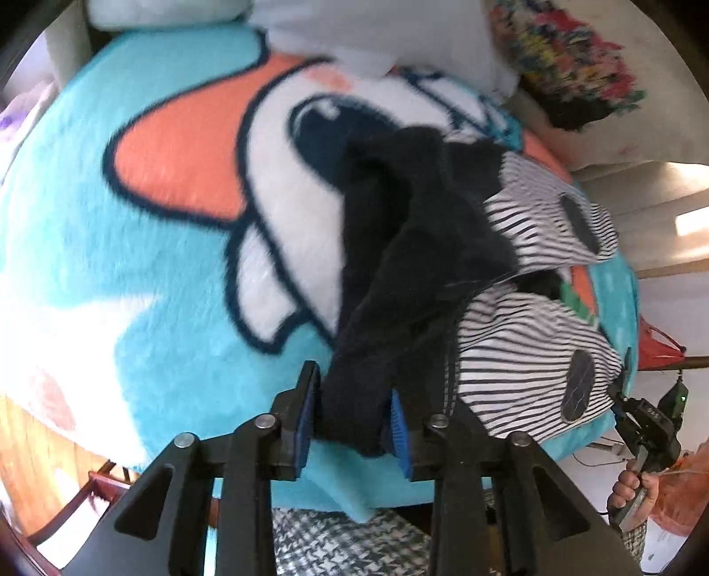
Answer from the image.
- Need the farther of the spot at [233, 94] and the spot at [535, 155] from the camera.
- The spot at [535, 155], I'd say.
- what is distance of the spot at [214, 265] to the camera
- It's about 11.5 centimetres away.
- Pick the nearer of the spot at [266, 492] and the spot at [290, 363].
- The spot at [266, 492] is nearer the lens.
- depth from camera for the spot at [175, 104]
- Looks like 10.9 centimetres.
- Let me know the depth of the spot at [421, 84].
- That's 18.2 centimetres.
